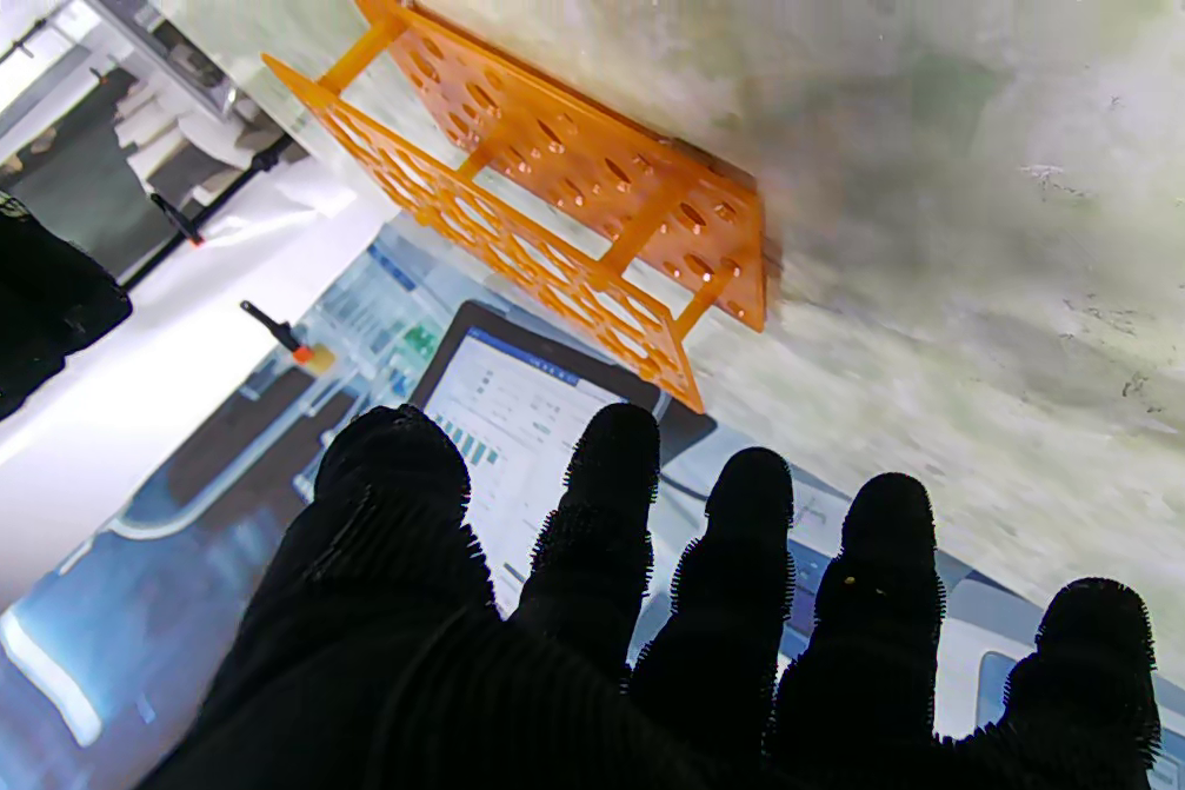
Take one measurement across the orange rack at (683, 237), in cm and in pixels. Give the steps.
Physical span ≈ 20.7 cm
Edges: (354, 45), (761, 329)
Span in the image = √((761 − 354)² + (329 − 45)²) = 496 px
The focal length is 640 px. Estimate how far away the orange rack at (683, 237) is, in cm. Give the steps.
Distance = focal length × physical span / span in the image = 640 × 20.7 / 496 = 26.7 cm
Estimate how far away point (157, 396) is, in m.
1.121
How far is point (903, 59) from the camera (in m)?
0.135
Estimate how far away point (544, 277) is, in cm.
25.8
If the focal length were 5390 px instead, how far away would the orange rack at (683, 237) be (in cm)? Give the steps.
Distance = focal length × physical span / span in the image = 5390 × 20.7 / 496 = 224.9 cm
